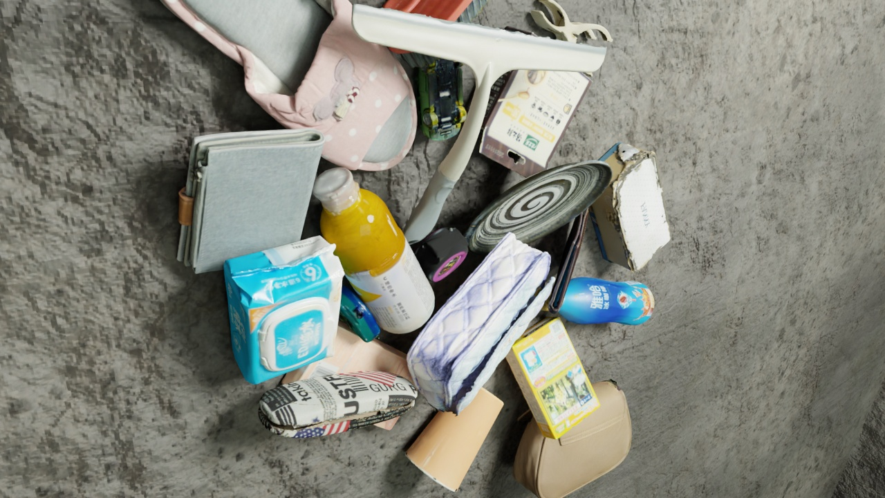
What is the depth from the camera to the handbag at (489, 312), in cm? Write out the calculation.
Edges: (542, 251), (428, 403)
True size across the line of sight ≈ 21.0 cm
Apparent size = √((542 − 428)² + (403 − 251)²) = 190 px
Focal length ≈ 630 px
Depth = focal length × true size ÷ apparent size = 630 × 21.0 ÷ 190 = 69.6 cm
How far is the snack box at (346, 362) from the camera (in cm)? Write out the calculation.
Edges: (285, 374), (395, 423)
True size across the line of sight ≈ 13.0 cm
Apparent size = √((395 − 285)² + (423 − 374)²) = 120 px
Depth = focal length × true size ÷ apparent size = 630 × 13.0 ÷ 120 = 68.2 cm
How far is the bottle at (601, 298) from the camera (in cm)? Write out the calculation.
Edges: (563, 300), (654, 301)
True size across the line of sight ≈ 12.5 cm
Apparent size = √((654 − 563)² + (301 − 300)²) = 91 px
Depth = focal length × true size ÷ apparent size = 630 × 12.5 ÷ 91 = 86.5 cm
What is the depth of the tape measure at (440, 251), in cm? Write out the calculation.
Edges: (421, 267), (464, 237)
True size across the line of sight ≈ 5.6 cm
Apparent size = √((464 − 421)² + (267 − 237)²) = 52 px
Depth = focal length × true size ÷ apparent size = 630 × 5.6 ÷ 52 = 67.8 cm
